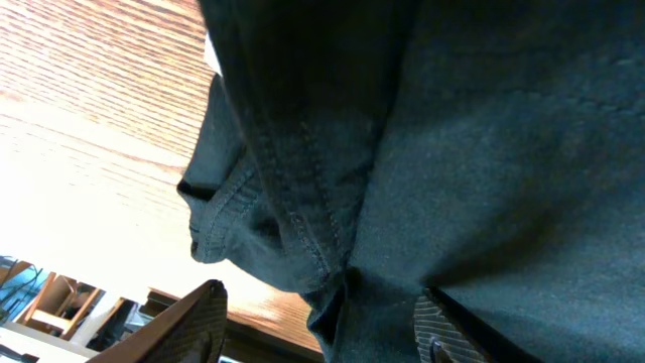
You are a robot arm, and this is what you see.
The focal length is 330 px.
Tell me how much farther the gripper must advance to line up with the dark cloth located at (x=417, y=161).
The dark cloth located at (x=417, y=161) is 1.0 cm ahead.
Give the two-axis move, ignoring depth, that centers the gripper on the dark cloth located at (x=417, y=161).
It needs 2.6 cm to the right and 3.9 cm up.
